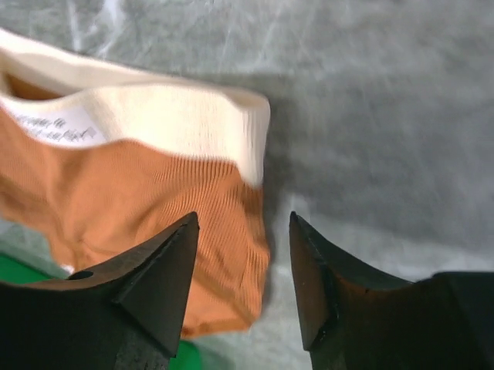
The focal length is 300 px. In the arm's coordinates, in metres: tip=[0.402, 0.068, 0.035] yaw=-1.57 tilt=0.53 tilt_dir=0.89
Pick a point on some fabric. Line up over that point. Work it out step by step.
Fabric: pixel (113, 150)
Going straight down, the gripper lands at: (251, 208)
Gap right in the picture ~ -0.096 m
Gap up in the picture ~ 0.013 m
Picture right, in the arm's axes = (cos(yaw), sin(yaw)) = (cos(-1.57), sin(-1.57)) = (0.001, -1.000)
Picture up, in the arm's axes = (-sin(yaw), cos(yaw)) = (1.000, 0.001)
Move = gap right * picture right + gap up * picture up = -0.096 * (0.001, -1.000) + 0.013 * (1.000, 0.001) = (0.013, 0.096) m
Target = tip + move = (0.402, 0.068) + (0.013, 0.096) = (0.415, 0.164) m
Length of the move = sqrt(0.013**2 + 0.096**2) = 0.097 m
Lined up before the move (within 0.02 m)? 0.097 >= 0.02, so no
